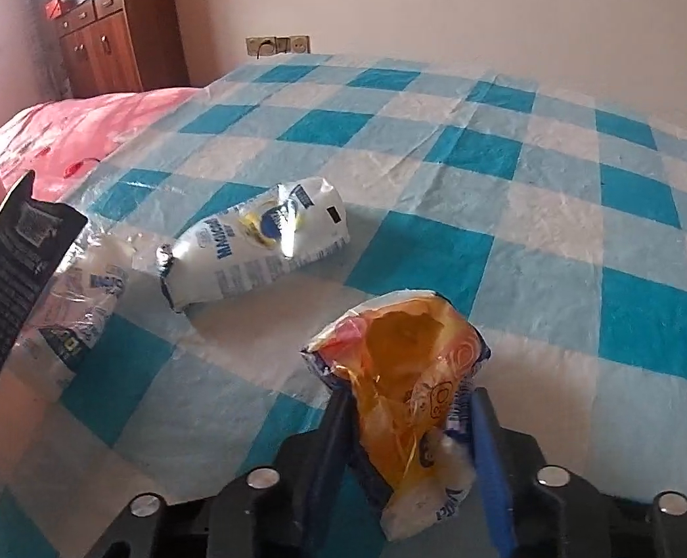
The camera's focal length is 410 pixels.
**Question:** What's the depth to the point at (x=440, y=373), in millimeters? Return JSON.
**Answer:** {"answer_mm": 114}

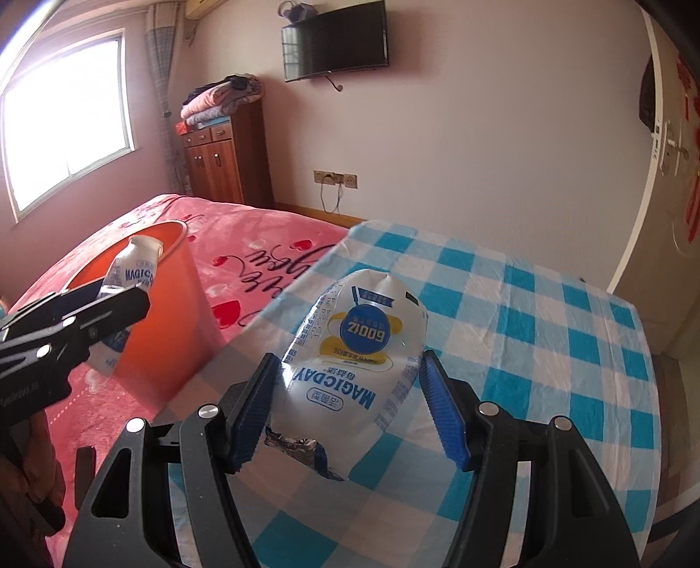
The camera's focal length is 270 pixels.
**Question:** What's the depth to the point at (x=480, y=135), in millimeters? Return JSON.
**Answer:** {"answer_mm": 1069}

